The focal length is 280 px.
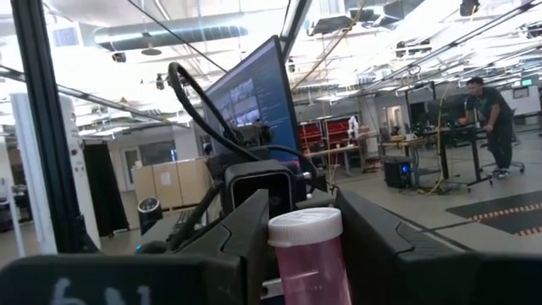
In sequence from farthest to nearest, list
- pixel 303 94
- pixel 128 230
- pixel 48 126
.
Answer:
pixel 303 94 > pixel 128 230 > pixel 48 126

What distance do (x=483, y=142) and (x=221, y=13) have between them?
415.7cm

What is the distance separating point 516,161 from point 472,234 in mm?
3067

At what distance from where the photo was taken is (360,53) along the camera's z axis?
4847 millimetres

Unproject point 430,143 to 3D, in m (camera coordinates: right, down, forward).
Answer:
(2.564, -0.156, 4.474)

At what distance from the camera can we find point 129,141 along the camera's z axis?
191.86 inches

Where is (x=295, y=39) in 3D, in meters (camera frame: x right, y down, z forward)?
(0.226, -1.211, 2.908)

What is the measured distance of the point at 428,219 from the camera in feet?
10.08

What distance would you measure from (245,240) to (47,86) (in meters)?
0.59

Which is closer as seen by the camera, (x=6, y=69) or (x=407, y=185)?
(x=6, y=69)

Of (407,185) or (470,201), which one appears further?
(407,185)

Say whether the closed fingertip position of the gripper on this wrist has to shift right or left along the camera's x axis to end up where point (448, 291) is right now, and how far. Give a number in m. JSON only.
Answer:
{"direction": "right", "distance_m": 0.019}

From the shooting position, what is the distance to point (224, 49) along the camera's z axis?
13.592 ft

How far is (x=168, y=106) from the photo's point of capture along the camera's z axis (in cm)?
475.1

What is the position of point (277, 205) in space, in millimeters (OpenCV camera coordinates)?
(2, 39, 205)

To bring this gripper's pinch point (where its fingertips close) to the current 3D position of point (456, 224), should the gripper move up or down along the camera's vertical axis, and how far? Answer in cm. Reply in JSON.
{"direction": "down", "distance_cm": 72.9}

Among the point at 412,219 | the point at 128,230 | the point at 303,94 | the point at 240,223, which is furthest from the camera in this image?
the point at 303,94

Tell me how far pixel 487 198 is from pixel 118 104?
5.49 m

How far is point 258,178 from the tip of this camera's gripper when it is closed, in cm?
9.2

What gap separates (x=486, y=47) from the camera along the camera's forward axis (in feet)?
15.43

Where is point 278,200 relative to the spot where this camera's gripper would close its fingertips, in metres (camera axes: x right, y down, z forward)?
(-0.008, 0.017, 0.095)

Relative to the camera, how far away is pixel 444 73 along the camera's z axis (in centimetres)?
482.7

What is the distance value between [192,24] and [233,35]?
505mm

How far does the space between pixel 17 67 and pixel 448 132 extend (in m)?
5.74

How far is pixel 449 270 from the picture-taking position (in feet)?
0.15

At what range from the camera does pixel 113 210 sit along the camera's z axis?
426.4cm
